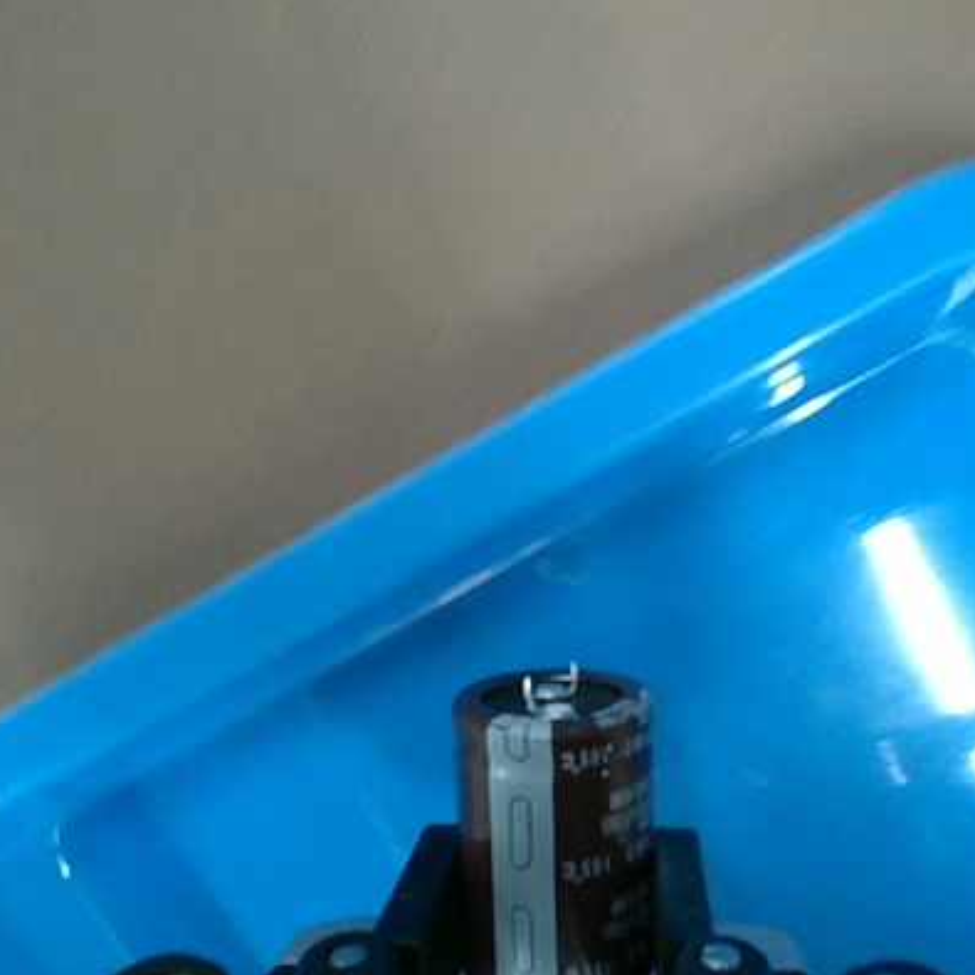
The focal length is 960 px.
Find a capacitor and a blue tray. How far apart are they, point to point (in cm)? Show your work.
Capacitor: pixel (551, 744), depth ≈ 13.1 cm
Blue tray: pixel (941, 522), depth ≈ 17.3 cm
Gap in the image plane ≈ 7.5 cm
Depth gap = 17.3 - 13.1 = 4.2 cm
Straight-line distance = √(gap in the image plane² + depth gap²) = √(7.5² + 4.2²) = 8.6 cm
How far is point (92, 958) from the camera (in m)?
0.193
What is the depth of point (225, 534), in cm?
18.1
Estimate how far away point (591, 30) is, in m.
0.161
